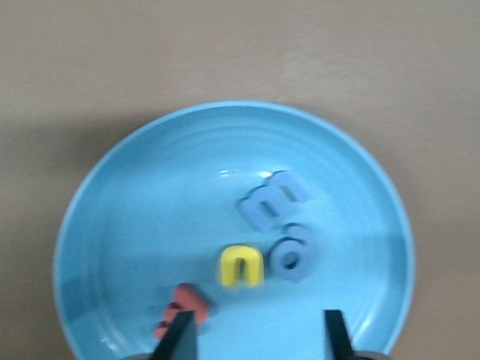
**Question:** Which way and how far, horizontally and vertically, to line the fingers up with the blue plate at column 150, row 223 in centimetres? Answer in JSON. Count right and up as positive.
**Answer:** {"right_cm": -6.8, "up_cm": 2.6}

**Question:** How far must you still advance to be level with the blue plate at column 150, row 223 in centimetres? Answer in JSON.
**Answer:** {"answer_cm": 7.6}

